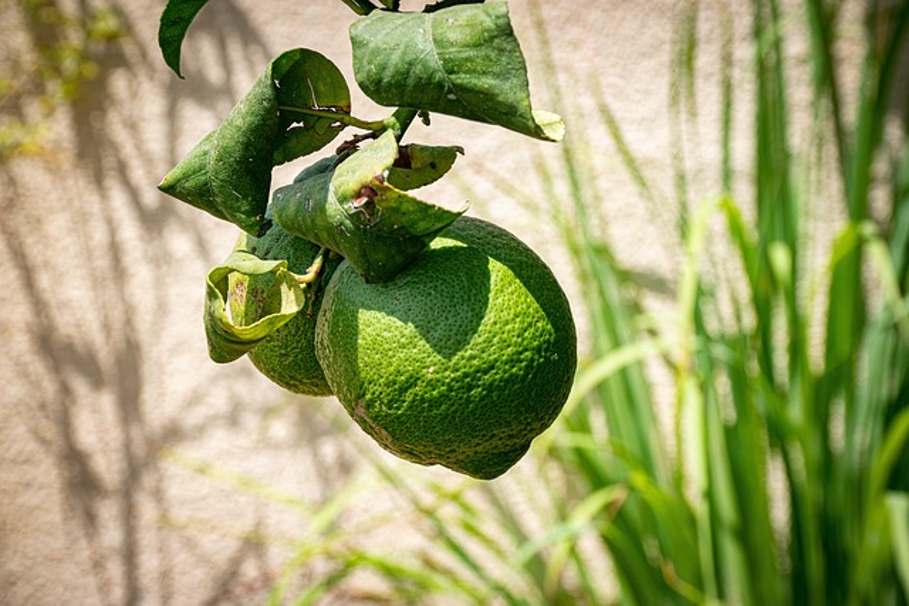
Query: How long is it, the leaf stem at (365, 125)?
Result: About 33 millimetres
Query: What gripper opening do I need for the leaf stem at (365, 125)?
Result: About 2 millimetres
Query: Planning a pinch grasp: is the green leaf at (361, 212) narrower than the 60 millimetres finger gap?
Result: Yes
Query: Let's figure out how wide the green lime at (452, 351) is.
Result: About 64 millimetres
Query: Seen from the camera, which is farther off, the smaller green lime at (300, 331) or the green leaf at (361, 212)?
Result: The smaller green lime
